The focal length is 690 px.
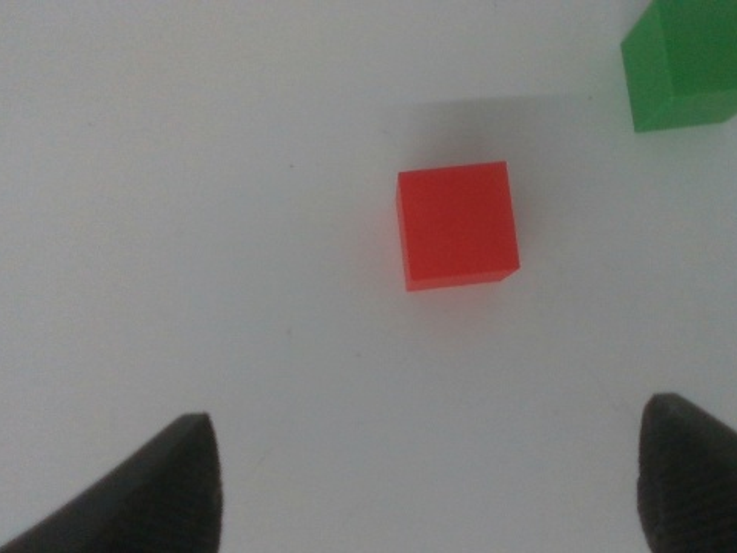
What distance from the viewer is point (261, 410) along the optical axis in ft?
1.14

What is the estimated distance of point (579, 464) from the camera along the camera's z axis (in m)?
0.34

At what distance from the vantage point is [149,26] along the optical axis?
0.38m

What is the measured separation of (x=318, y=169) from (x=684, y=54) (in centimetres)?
18.5

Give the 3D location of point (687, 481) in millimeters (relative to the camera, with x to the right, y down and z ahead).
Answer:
(45, 29, 96)

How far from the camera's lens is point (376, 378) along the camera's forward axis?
0.35m

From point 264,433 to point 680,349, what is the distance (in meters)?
0.21

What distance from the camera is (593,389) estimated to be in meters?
0.34

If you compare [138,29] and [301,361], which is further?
[138,29]

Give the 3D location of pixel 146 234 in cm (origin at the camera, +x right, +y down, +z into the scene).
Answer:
(-11.2, -2.1, 36.4)

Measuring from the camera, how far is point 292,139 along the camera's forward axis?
1.209 ft

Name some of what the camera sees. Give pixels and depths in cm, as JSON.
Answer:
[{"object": "red cube", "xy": [456, 226], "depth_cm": 30.3}, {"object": "green cube", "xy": [697, 62], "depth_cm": 31.2}]

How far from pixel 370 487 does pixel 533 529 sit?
82mm

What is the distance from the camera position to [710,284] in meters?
0.35

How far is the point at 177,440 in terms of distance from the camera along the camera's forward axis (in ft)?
0.34

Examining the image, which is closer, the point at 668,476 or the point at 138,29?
the point at 668,476

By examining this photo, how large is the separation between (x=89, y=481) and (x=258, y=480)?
8.0cm
